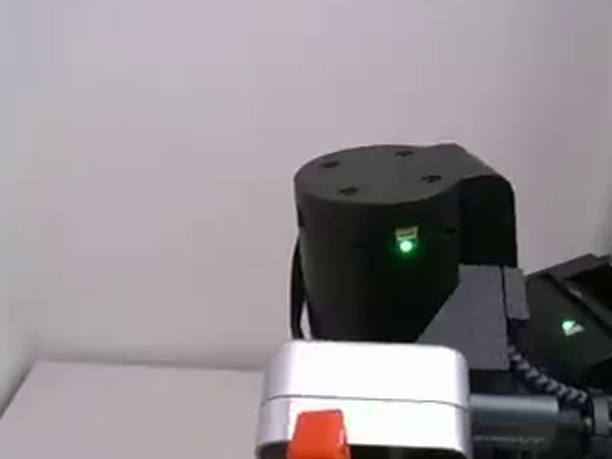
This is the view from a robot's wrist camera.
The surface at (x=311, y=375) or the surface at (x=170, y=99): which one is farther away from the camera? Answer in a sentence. The surface at (x=170, y=99) is deeper.
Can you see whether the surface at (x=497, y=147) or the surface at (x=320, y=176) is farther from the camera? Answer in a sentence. The more distant is the surface at (x=497, y=147).
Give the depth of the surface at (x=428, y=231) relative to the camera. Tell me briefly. 0.224 m, roughly.
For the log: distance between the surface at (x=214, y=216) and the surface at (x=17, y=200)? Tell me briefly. ~0.246 m
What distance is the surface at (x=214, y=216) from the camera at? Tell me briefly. Close to 0.922 m.
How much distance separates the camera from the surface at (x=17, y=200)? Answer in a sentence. It's 0.915 m away.
